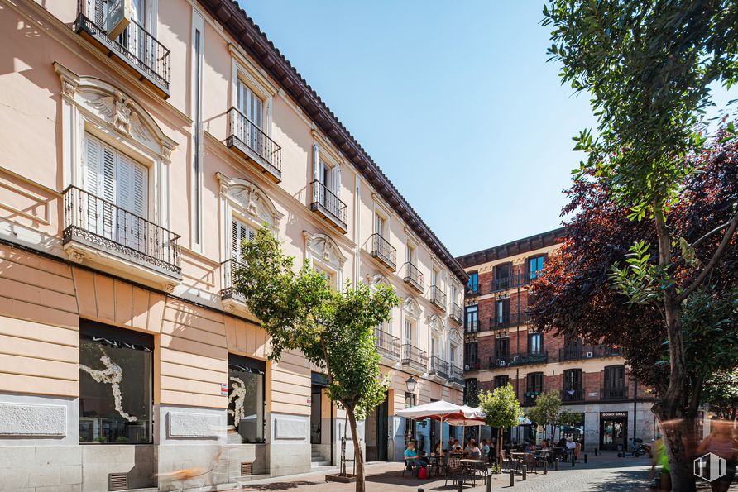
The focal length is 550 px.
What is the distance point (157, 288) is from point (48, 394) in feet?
10.1

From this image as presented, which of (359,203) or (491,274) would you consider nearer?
(359,203)

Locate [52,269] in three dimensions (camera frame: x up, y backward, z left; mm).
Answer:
(-401, -9539, 5478)

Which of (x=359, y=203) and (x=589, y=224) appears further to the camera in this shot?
(x=359, y=203)

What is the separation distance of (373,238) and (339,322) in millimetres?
12150

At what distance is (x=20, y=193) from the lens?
30.0ft

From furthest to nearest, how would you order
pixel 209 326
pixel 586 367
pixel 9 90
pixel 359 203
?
pixel 586 367 → pixel 359 203 → pixel 209 326 → pixel 9 90

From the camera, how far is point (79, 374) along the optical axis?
10055 millimetres

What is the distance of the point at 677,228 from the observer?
42.5ft

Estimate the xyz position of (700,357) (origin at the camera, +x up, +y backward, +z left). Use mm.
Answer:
(-1408, -6949, -4178)

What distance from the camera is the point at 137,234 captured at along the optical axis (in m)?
11.4

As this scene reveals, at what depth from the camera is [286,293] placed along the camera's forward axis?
37.8ft

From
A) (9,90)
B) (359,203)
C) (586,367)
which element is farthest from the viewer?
(586,367)

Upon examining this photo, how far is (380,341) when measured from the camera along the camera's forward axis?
23703 mm

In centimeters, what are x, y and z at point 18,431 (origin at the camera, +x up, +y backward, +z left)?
(-289, -860, 547)

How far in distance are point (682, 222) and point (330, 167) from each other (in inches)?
471

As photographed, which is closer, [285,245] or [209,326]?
[209,326]

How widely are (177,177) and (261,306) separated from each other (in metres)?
3.70

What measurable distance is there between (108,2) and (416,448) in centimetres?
2172

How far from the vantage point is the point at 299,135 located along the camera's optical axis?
1820cm

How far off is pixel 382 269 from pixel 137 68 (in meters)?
14.9

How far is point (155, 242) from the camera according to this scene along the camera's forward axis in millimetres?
11703

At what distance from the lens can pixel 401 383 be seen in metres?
25.5
